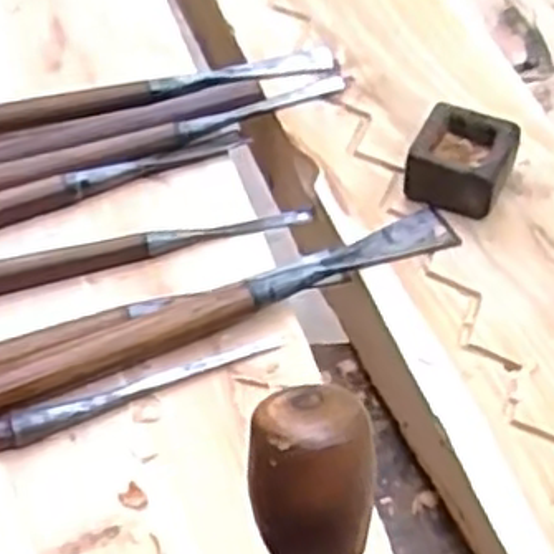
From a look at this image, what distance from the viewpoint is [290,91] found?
0.553m

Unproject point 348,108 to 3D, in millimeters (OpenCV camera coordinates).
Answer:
(39, -93, 545)

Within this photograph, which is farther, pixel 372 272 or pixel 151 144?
pixel 151 144

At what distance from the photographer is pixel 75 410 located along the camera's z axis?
0.415 m

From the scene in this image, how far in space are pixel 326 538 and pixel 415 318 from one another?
25.0 cm

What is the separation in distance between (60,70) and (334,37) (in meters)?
0.163

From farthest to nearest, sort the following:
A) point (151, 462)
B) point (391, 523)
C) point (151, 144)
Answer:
point (151, 144) → point (391, 523) → point (151, 462)

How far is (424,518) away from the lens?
17.85 inches

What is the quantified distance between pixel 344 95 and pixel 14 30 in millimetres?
220

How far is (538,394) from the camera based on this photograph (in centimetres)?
41.6

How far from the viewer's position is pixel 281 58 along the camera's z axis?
0.573 m

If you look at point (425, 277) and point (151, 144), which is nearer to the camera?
point (425, 277)

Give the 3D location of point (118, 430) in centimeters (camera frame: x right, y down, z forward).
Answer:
(-6.7, 6.5, 41.5)

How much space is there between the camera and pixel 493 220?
483mm

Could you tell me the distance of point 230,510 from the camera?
412mm

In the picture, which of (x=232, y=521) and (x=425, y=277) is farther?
(x=425, y=277)

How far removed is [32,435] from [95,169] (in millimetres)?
159

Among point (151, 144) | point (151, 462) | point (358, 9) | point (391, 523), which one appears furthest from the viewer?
point (358, 9)

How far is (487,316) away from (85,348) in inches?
7.12

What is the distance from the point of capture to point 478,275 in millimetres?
462

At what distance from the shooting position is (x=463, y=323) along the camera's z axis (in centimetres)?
44.4

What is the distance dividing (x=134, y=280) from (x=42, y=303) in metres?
0.045

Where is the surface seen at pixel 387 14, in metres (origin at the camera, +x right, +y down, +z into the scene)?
(0.068, -0.159, 0.602)
